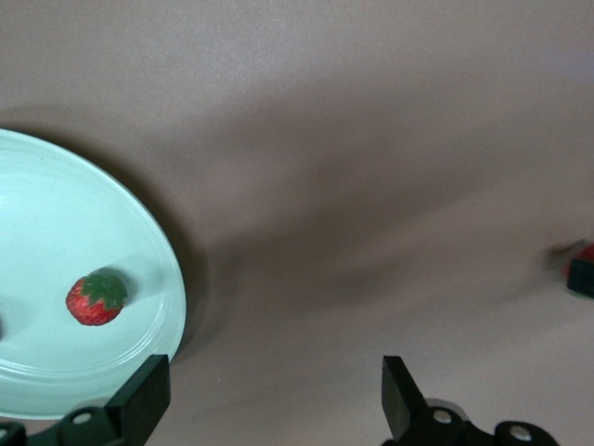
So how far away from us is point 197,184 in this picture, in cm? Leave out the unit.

22.2

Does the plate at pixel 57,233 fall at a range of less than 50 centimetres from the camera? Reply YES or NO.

YES

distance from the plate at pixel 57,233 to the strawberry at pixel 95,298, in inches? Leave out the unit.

1.9

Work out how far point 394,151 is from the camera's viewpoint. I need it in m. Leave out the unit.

0.224

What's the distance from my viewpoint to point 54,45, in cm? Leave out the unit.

19.0

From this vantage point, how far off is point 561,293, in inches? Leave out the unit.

10.7

